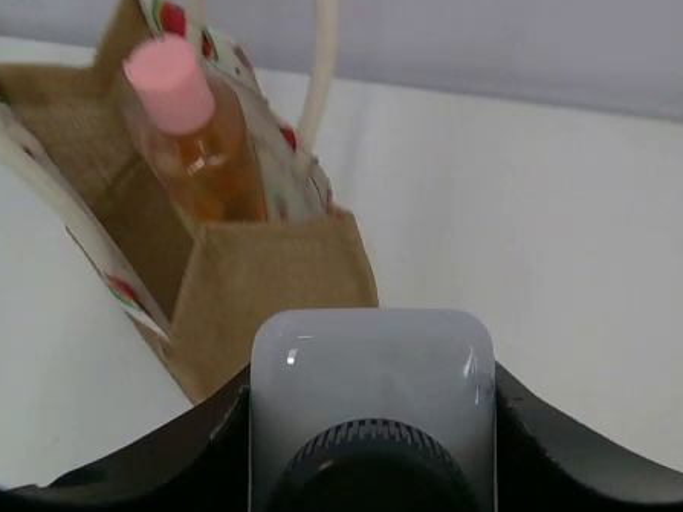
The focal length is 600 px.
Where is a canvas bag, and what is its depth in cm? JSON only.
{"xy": [199, 286], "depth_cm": 27.1}
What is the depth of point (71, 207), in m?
0.284
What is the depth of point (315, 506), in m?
0.086
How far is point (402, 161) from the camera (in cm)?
47.5
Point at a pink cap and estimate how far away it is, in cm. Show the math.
Location: (165, 74)
Edges: (142, 100), (201, 71)
Apparent size = √((201 − 142)² + (100 − 71)²) = 66 px
Physical size ≈ 3.0 cm
Distance from the camera = focal length × physical size ÷ apparent size = 600 × 3.0 ÷ 66 = 27.3 cm
